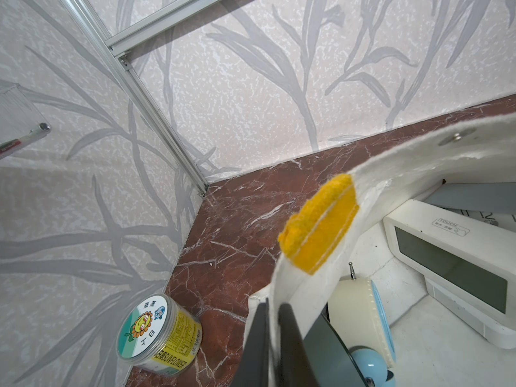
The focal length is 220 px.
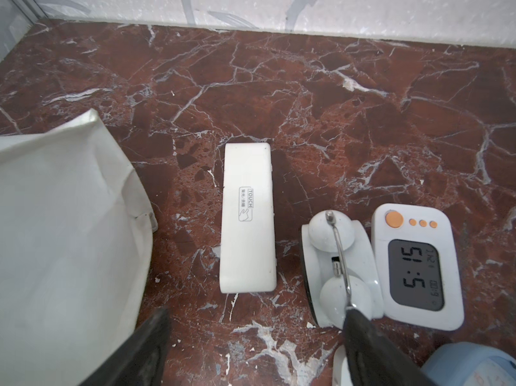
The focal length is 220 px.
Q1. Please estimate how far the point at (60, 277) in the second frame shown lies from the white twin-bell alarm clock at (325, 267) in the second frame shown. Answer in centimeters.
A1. 18.1 centimetres

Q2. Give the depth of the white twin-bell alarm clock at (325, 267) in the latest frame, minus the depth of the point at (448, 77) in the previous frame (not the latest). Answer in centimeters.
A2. -31.5 centimetres

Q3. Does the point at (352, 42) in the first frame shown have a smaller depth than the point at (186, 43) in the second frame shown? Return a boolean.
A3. False

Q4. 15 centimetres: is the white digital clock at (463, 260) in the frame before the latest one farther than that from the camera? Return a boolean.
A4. True

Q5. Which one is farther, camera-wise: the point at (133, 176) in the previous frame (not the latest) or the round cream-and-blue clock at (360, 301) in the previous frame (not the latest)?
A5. The point at (133, 176) in the previous frame (not the latest)

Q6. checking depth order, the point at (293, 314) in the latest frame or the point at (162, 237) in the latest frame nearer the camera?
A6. The point at (293, 314) in the latest frame

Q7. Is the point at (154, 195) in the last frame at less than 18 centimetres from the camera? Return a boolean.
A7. False

